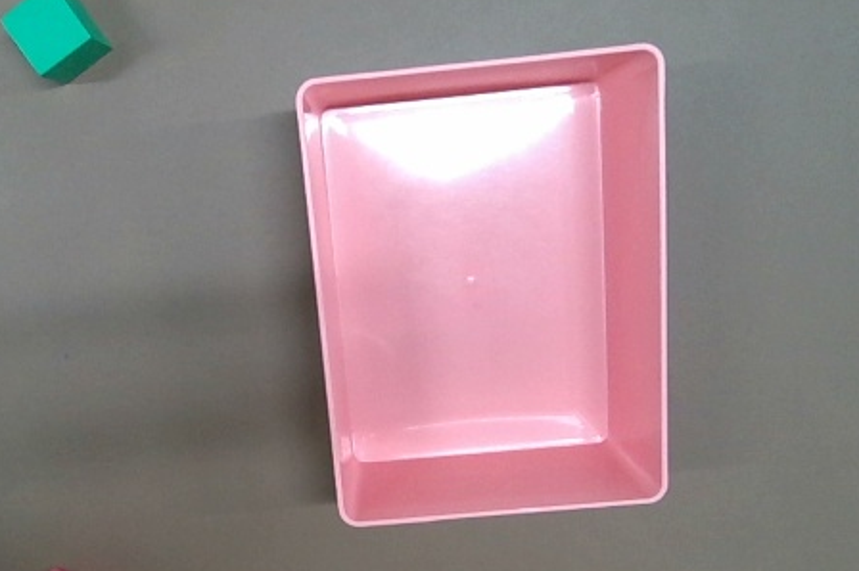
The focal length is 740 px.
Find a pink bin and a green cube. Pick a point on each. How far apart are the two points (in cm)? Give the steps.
Pink bin: pixel (489, 196), depth ≈ 59.5 cm
Green cube: pixel (54, 33), depth ≈ 53.2 cm
Gap in the image plane ≈ 34.4 cm
Depth gap = 59.5 − 53.2 = 6.3 cm
Straight-line distance = √(gap in the image plane² + depth gap²) = √(34.4² + 6.3²) = 35.0 cm
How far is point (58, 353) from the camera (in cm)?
63.9
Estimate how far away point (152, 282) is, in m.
0.62
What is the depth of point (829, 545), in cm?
65.0
